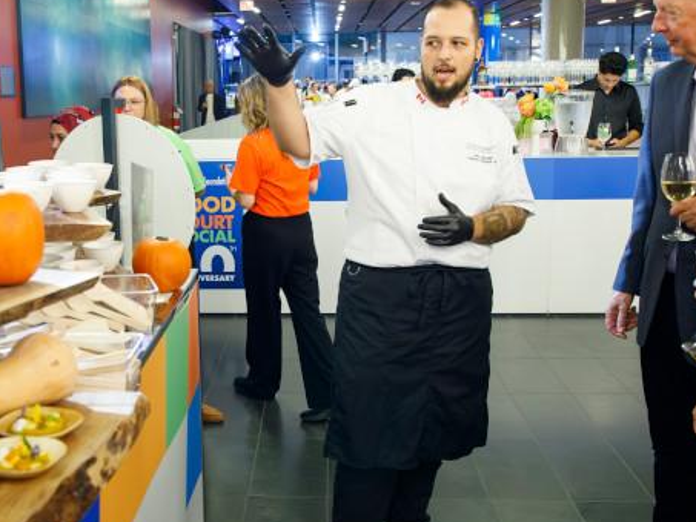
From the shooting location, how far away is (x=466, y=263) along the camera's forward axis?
2606mm

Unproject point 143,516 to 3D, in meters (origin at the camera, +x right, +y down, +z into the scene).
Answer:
(-0.44, 0.55, 1.82)

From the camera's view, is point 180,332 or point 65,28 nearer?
point 180,332

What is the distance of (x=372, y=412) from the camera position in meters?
2.62

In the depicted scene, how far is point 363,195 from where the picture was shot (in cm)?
263

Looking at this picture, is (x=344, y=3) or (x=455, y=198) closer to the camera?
(x=455, y=198)

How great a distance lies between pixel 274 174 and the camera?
13.5 ft

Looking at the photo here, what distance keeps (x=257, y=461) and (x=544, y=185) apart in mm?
3471

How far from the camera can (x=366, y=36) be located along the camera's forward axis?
39.5 m

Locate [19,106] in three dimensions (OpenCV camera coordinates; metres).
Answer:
(-2.73, -1.29, 6.98)

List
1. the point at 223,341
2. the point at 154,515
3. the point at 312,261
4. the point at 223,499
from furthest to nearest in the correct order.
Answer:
the point at 223,341, the point at 312,261, the point at 223,499, the point at 154,515

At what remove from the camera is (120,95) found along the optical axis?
440 centimetres

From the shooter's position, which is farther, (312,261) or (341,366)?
(312,261)

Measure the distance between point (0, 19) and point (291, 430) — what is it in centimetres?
425

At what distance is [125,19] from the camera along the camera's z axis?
10609 millimetres

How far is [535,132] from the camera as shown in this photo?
23.5ft

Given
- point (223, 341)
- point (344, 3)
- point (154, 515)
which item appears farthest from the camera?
point (344, 3)

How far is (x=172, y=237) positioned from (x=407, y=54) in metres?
42.6

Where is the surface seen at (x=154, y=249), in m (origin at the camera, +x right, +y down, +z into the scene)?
(-0.59, -0.04, 2.61)

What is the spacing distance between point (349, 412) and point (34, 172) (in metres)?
1.18

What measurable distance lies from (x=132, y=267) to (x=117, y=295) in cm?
77

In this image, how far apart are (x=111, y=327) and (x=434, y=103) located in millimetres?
1232

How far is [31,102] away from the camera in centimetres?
705
